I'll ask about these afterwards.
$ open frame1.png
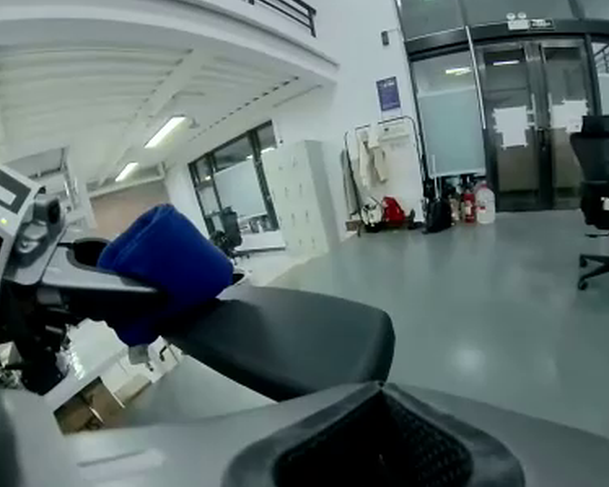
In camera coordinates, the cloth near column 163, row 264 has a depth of 0.7 ft.
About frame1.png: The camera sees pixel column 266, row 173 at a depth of 13.5 ft.
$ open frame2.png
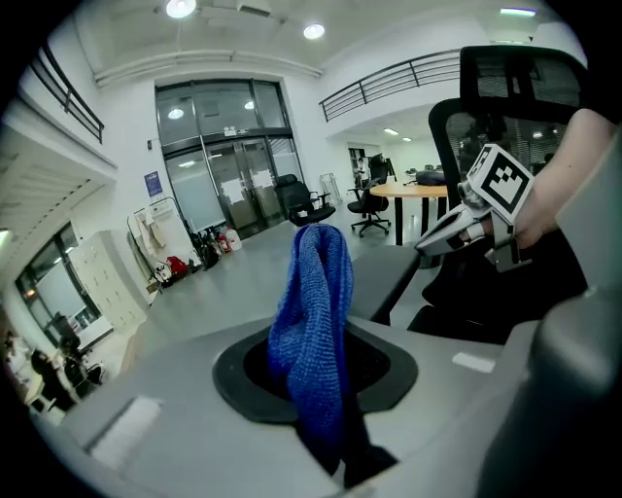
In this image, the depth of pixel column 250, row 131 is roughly 9.6 ft.
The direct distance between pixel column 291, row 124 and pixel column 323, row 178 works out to 6.1 ft.
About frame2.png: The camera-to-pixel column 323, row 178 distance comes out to 14.1 ft.
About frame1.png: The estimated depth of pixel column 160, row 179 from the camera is 21.4 ft.
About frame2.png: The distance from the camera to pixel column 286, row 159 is 12.5 ft.
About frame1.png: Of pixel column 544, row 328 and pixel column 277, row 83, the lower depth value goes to pixel column 544, row 328.
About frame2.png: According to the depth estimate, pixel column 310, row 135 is 12.3 ft from the camera.
